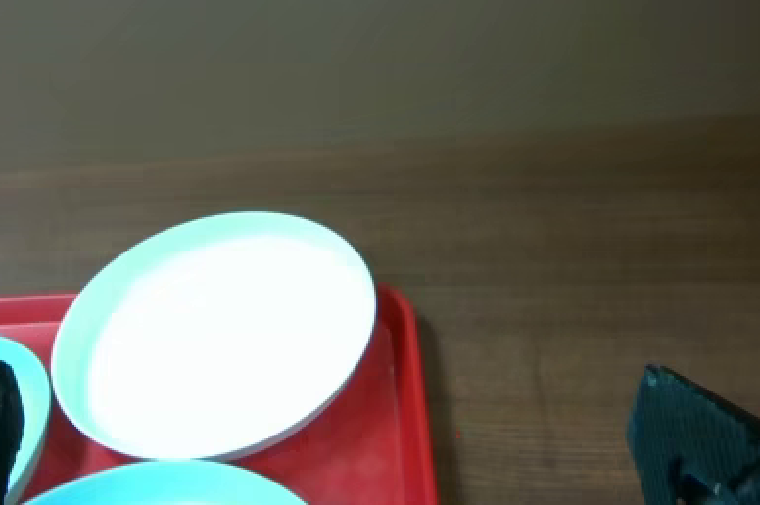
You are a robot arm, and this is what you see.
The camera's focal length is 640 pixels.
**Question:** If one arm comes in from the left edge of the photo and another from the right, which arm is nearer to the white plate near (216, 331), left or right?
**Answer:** left

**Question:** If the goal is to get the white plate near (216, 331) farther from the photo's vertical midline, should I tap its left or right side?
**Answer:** right

